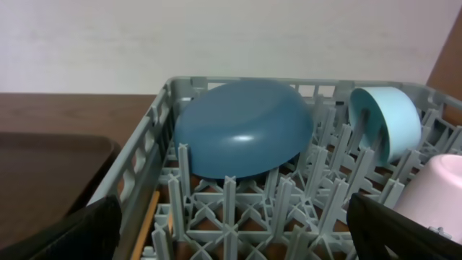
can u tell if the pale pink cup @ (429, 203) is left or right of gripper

Right.

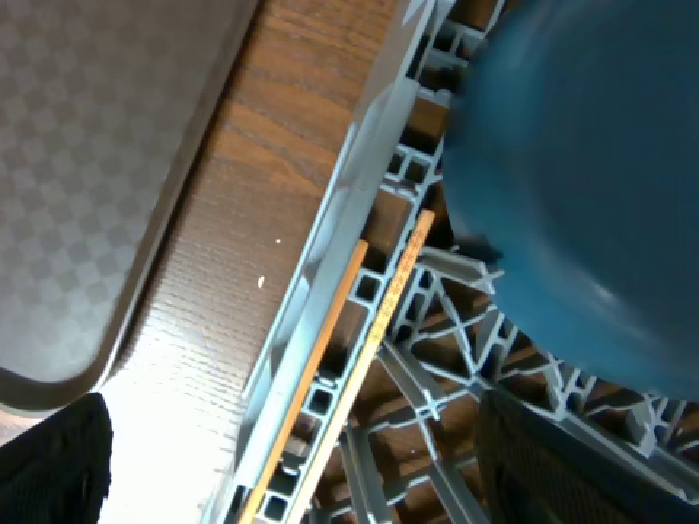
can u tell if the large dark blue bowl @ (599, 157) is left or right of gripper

Right.

